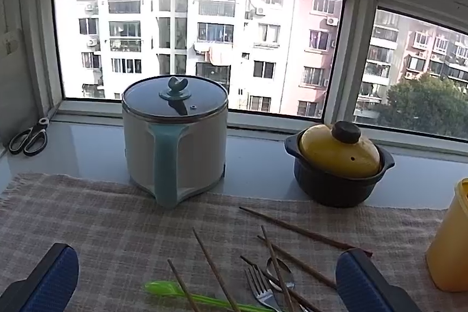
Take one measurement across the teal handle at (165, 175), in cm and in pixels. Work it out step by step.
Real span: about 12.1 cm
Opposite edges: (164, 207), (168, 124)
Span in the image = sqrt((168 - 164)^2 + (207 - 124)^2) = 83 px
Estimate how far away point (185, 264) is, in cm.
42.8
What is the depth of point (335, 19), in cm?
60.5
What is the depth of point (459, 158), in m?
0.677
